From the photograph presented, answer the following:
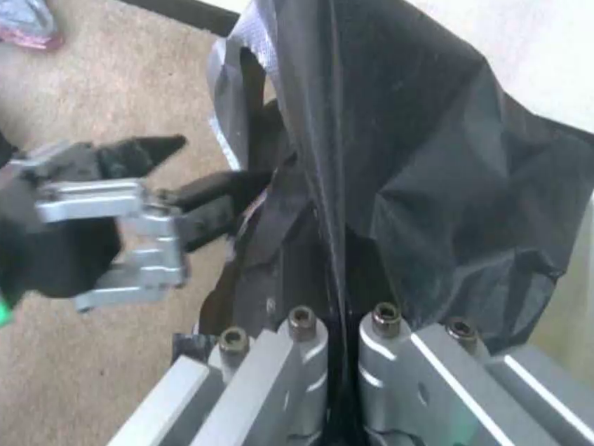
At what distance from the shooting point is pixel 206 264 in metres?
0.556

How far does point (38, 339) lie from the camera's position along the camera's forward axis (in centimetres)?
55.6

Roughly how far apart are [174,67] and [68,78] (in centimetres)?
26.2

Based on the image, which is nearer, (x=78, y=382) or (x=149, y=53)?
(x=78, y=382)

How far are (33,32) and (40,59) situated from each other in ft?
0.146

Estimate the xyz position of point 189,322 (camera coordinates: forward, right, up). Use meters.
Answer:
(0.527, -0.168, -0.117)

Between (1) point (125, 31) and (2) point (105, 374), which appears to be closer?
(2) point (105, 374)

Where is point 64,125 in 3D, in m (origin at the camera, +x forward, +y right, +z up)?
(0.715, -0.492, 0.154)

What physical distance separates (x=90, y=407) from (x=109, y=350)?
65 millimetres

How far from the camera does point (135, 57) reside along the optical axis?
29.40 inches

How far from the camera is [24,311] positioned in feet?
1.893

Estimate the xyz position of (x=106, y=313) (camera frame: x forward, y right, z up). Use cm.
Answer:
(55.3, -31.2, -11.2)

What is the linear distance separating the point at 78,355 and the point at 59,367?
0.106ft

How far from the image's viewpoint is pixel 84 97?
2.408 feet

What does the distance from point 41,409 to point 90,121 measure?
16.61 inches

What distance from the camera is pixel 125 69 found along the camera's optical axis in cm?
74.1

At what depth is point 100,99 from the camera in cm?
72.3

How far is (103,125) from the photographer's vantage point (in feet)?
2.290

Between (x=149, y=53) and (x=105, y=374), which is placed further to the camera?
(x=149, y=53)

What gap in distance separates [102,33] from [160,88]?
0.740ft

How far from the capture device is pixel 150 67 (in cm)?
73.0
